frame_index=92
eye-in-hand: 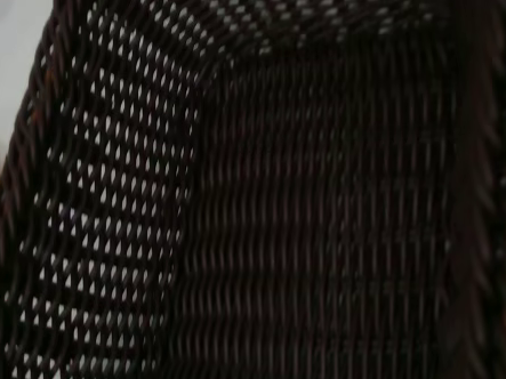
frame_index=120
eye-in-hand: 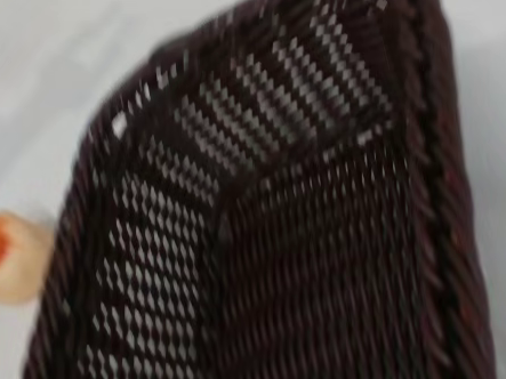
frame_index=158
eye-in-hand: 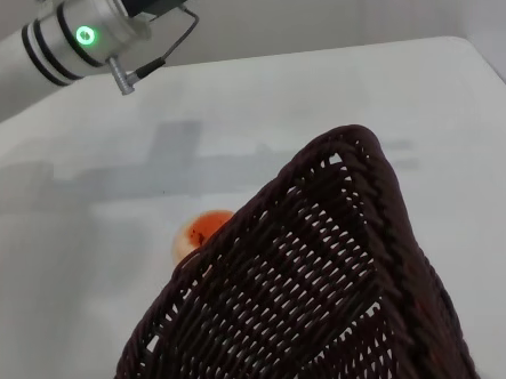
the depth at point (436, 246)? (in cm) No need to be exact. 50 cm
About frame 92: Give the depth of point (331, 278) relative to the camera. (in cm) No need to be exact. 28 cm
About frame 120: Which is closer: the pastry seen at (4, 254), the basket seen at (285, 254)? the basket
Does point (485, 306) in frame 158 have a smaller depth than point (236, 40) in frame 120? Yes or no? no
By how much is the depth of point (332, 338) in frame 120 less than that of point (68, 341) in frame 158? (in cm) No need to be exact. 15 cm
